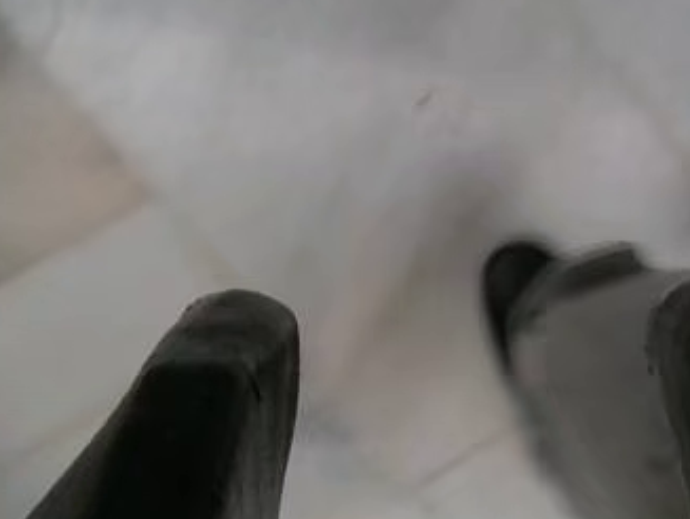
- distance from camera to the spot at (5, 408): 670 mm.
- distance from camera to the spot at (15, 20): 634 mm.
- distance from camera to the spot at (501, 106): 611 mm.
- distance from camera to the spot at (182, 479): 63 mm.
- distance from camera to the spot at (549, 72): 605 mm.
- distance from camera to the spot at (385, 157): 623 mm.
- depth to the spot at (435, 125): 617 mm.
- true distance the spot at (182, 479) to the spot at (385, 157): 568 mm.
